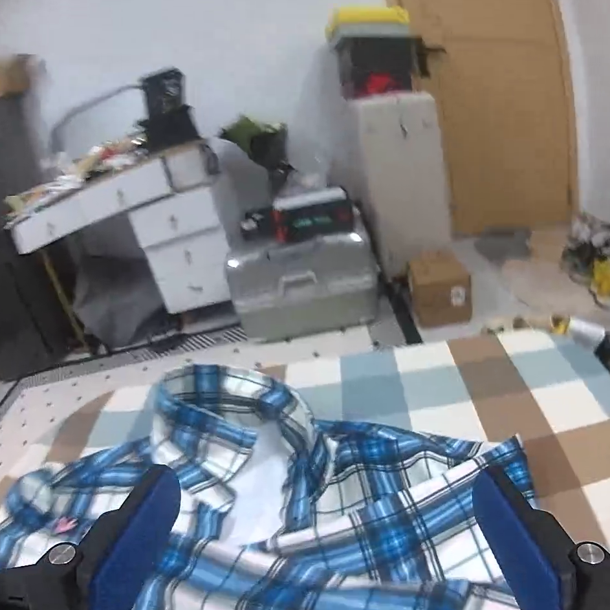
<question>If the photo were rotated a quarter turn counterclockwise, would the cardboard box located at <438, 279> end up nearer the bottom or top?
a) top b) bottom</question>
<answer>a) top</answer>
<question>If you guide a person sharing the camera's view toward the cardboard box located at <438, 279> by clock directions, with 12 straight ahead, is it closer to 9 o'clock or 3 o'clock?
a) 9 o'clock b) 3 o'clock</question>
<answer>b) 3 o'clock</answer>
